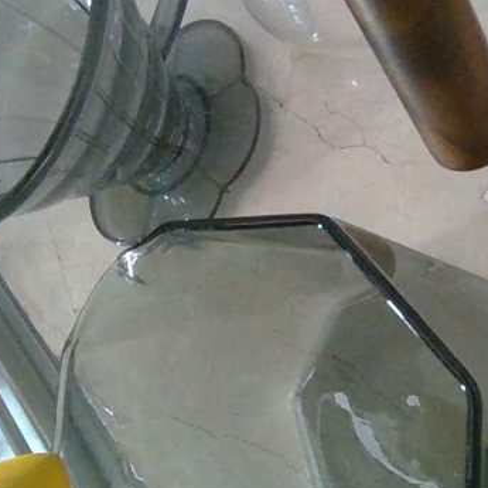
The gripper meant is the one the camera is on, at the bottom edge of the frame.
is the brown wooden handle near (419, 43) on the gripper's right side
Yes
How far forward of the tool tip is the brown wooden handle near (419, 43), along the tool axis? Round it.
About 5cm.
